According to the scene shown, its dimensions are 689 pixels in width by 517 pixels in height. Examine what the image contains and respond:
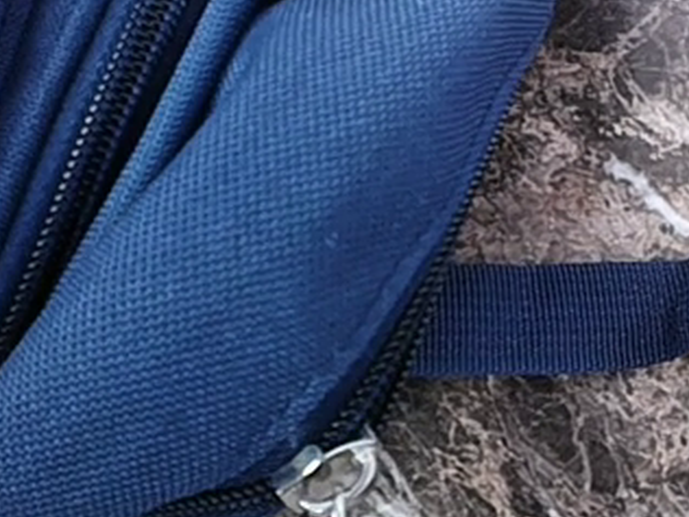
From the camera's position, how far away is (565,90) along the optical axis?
173 mm

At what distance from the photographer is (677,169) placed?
0.525 ft

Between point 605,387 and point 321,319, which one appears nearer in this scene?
point 321,319

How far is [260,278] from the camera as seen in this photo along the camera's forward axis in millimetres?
82

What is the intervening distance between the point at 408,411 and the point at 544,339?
3.2 centimetres

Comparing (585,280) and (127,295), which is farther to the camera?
(585,280)

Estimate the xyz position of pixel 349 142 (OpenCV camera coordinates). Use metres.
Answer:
(0.001, -0.013, 0.084)

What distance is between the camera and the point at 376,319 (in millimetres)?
93

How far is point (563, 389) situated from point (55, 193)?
0.355 ft

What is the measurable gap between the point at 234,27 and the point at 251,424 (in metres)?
0.048

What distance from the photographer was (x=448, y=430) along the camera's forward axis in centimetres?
15.3

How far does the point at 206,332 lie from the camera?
7.9 cm

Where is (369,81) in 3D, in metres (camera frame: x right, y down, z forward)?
(0.003, -0.021, 0.085)

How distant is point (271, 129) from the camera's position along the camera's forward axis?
83 mm

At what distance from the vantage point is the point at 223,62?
9.0 centimetres

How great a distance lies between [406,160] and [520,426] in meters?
0.082

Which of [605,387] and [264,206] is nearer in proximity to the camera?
[264,206]

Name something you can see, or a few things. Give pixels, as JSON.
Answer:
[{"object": "small metal ring", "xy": [325, 476]}, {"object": "bag", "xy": [97, 208]}]
